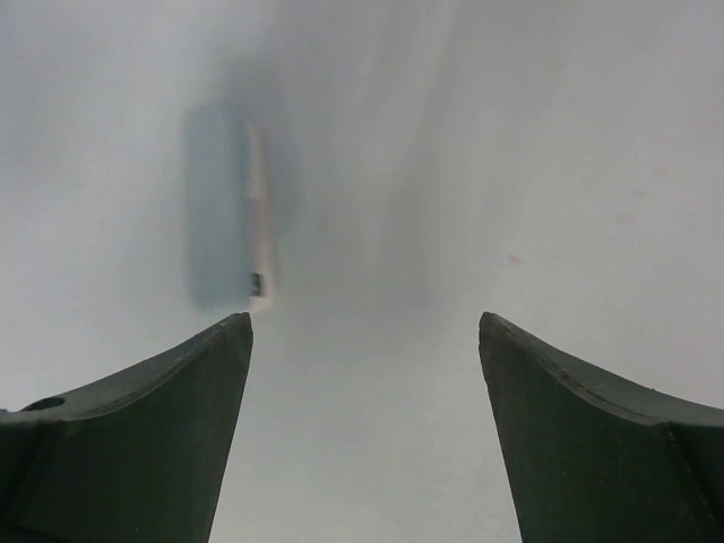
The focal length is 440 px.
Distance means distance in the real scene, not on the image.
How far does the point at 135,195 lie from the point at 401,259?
16.3 cm

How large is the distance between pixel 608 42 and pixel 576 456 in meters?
0.227

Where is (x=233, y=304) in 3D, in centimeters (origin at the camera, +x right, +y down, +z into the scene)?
(-7.8, 1.7, 25.7)

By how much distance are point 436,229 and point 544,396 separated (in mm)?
154

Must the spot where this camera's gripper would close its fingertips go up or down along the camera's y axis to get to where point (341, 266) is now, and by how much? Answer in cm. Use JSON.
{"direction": "up", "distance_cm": 2.2}

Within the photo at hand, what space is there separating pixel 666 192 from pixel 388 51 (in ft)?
0.537

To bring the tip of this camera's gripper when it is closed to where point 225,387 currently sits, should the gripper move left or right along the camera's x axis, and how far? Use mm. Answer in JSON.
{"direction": "left", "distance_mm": 38}

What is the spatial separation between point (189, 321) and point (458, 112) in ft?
0.636

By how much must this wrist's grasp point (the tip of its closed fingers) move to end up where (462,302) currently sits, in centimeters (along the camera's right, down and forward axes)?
(5.3, -0.2, 9.1)

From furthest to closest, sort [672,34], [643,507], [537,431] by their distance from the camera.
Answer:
[672,34] → [537,431] → [643,507]

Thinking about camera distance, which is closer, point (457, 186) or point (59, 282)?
point (457, 186)

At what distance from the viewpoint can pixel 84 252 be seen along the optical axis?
26.8 centimetres

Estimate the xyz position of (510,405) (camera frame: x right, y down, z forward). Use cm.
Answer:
(3.8, 3.5, 11.8)

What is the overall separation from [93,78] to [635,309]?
33.5 centimetres

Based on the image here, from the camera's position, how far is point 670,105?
222mm

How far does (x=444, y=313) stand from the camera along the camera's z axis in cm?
24.2

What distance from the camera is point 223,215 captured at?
25.5 cm

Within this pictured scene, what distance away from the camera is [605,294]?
0.755 feet

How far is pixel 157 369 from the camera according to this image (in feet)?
0.314

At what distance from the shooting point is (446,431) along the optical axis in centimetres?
24.4

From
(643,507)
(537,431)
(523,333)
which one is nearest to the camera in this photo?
(643,507)

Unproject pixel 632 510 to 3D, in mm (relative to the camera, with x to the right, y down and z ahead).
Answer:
(41, 36, 67)

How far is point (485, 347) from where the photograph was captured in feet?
0.467

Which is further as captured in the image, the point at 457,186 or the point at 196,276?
the point at 196,276

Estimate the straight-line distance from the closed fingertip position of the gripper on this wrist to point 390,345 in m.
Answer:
0.100

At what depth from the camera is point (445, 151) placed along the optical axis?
238 mm

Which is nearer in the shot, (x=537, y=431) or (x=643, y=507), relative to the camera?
(x=643, y=507)
